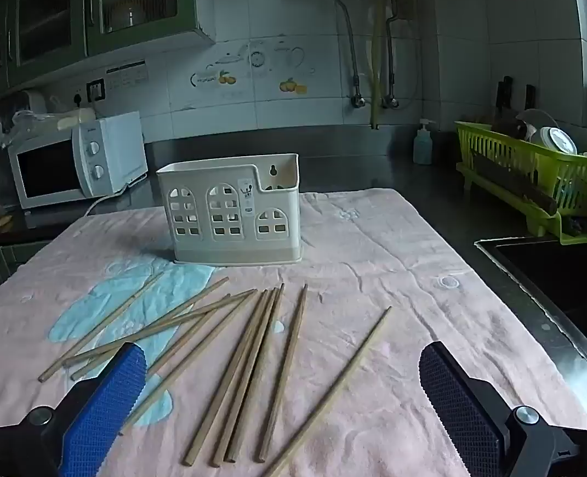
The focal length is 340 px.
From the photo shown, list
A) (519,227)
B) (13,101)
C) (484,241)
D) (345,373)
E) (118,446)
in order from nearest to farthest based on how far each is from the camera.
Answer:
(118,446) < (345,373) < (484,241) < (519,227) < (13,101)

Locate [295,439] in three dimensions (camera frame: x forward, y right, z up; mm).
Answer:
(221, 3, -150)

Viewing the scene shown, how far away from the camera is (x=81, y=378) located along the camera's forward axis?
27.7 centimetres

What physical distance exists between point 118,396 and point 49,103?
145.4cm

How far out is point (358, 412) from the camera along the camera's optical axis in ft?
0.802

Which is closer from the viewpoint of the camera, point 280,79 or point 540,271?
point 540,271

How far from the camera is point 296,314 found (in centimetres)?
37.0

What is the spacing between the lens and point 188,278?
0.452 m

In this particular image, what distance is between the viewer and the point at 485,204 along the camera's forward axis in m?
0.724

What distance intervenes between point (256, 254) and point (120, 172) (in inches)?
29.32

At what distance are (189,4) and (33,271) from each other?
80.4 cm

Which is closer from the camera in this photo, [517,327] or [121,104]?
[517,327]

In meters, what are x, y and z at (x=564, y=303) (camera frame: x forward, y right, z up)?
(0.359, 0.388, -0.087)

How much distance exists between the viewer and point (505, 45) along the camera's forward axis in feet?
2.828

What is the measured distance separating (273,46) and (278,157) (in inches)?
34.38

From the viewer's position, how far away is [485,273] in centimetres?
44.9

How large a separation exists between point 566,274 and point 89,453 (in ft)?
2.055

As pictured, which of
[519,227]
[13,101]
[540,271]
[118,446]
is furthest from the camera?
[13,101]

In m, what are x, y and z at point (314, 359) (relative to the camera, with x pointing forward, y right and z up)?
(0.304, 0.021, -0.114)

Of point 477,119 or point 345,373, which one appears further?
point 477,119

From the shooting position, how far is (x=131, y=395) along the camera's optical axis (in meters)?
0.091

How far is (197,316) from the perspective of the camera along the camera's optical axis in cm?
37.0

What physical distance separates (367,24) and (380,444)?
1310 millimetres
